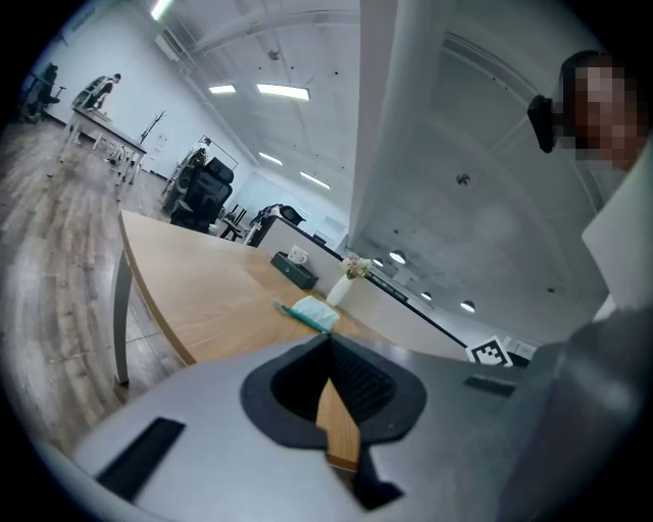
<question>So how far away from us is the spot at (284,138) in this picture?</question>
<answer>3.740 meters</answer>
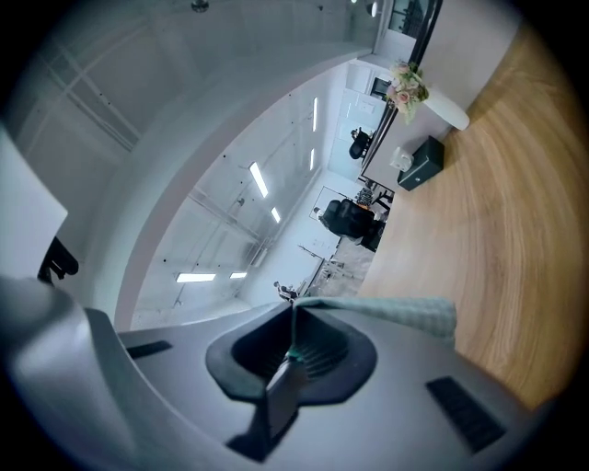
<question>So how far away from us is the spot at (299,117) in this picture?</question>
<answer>3.654 meters</answer>
